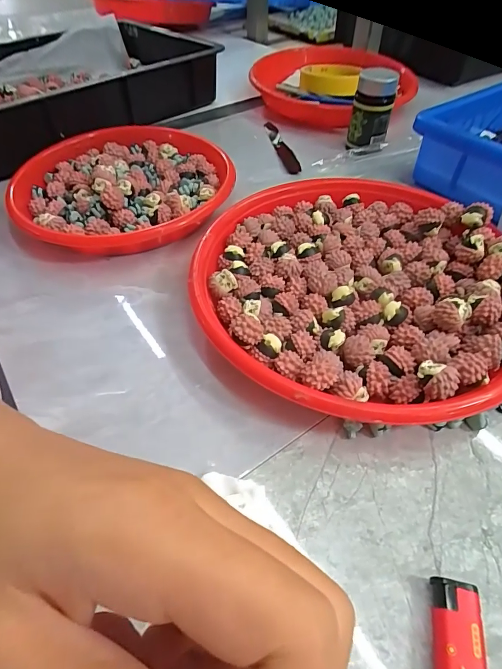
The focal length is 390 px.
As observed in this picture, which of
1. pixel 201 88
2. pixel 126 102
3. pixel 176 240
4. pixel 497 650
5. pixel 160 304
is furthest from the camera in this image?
pixel 201 88

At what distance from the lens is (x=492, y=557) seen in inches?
7.09

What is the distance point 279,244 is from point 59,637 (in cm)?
26.9

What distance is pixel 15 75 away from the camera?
0.540m

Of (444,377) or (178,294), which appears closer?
(444,377)

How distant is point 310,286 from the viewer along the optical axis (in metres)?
0.270

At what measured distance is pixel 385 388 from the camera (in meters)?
0.222

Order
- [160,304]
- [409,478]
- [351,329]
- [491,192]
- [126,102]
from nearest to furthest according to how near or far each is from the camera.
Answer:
[409,478], [351,329], [160,304], [491,192], [126,102]

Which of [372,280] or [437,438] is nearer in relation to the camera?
[437,438]

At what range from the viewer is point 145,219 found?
33.2 centimetres

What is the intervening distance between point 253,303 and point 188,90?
413mm

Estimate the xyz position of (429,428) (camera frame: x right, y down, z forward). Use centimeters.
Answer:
(10.2, 5.4, 22.0)

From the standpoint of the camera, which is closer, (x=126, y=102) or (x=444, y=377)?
(x=444, y=377)

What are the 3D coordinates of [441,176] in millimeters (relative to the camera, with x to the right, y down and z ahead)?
(179, -148, 362)

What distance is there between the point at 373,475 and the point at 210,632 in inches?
6.20

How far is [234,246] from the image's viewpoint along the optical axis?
0.977ft

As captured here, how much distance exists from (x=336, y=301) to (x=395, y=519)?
0.451ft

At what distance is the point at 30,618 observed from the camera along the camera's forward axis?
7.6cm

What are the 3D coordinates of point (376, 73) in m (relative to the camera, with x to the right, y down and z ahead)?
(0.132, -0.274, 0.405)

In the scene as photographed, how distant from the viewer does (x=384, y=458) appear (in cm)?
21.1

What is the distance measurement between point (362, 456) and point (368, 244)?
0.172m

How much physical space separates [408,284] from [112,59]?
2.150 feet

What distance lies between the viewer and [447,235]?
312mm
